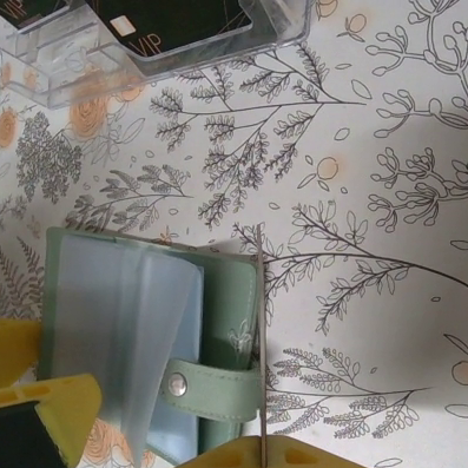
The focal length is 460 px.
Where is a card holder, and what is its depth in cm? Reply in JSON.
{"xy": [210, 388], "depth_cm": 19.8}
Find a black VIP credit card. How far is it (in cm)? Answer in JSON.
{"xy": [152, 28], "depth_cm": 20.9}
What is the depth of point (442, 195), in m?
0.154
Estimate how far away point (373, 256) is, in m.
0.168
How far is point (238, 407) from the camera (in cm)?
19.2
